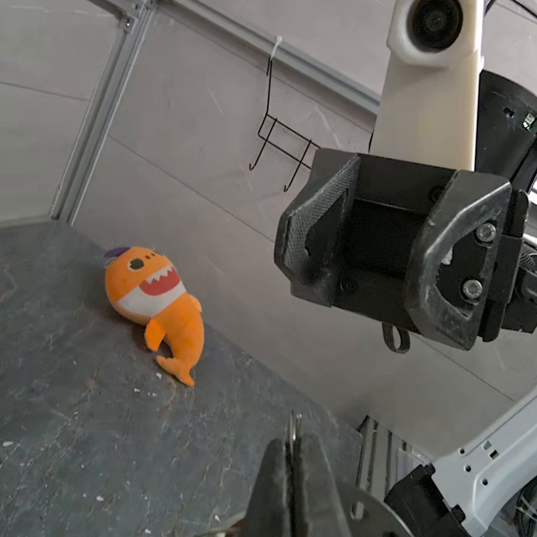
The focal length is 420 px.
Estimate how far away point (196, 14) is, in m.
0.775
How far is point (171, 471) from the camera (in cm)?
47.8
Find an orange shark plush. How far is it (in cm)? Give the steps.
Pixel: (144, 288)
Endpoints: (114, 248), (199, 357)
Span in the image = sqrt((199 - 114)^2 + (357 - 248)^2) = 138 px
Real span: about 21.5 cm
Distance from the camera = focal length * real span / span in the image = 420 * 21.5 / 138 = 65.4 cm
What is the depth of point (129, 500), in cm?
42.6
